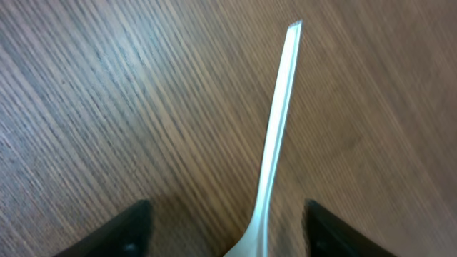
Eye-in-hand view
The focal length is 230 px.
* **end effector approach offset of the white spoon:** 0.6 cm
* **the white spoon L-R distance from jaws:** 1.2 cm to the right
